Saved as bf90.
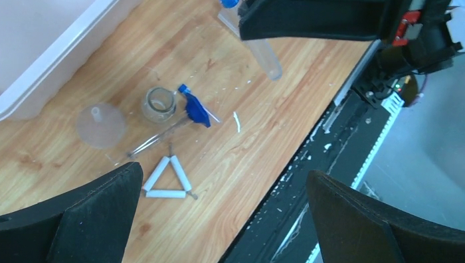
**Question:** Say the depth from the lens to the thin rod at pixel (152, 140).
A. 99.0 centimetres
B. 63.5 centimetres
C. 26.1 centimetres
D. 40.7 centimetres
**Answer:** D.

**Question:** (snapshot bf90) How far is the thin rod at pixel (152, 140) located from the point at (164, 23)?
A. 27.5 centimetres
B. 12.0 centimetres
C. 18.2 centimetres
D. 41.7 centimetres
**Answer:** C.

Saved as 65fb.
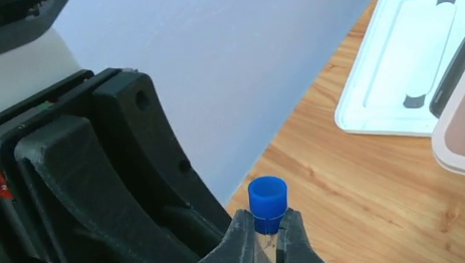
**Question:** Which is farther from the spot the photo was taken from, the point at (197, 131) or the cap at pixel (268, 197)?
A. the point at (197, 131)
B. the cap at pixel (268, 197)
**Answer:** A.

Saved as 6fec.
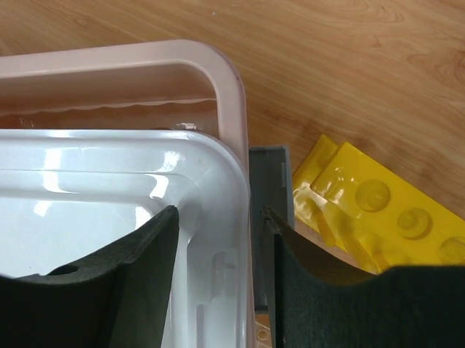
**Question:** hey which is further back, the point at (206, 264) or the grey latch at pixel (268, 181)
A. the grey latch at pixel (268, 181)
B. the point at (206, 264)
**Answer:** A.

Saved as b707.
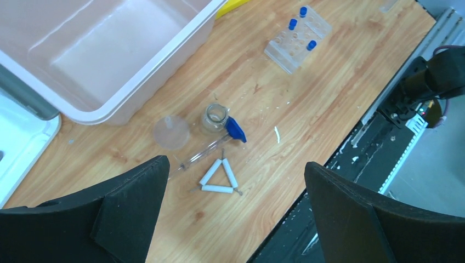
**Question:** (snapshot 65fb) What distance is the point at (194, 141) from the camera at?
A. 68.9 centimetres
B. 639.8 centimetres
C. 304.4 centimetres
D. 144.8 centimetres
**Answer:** A.

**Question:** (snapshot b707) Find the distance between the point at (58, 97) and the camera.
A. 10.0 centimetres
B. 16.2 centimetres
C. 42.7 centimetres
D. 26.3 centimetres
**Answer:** D.

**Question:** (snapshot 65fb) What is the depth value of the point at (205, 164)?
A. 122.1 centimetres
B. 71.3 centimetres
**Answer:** B.

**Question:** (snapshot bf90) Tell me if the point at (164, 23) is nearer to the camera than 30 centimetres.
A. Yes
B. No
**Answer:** B.

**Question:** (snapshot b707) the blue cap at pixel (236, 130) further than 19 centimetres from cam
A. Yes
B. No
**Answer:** A.

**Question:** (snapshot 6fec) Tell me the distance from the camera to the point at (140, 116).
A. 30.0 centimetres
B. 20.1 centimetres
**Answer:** A.

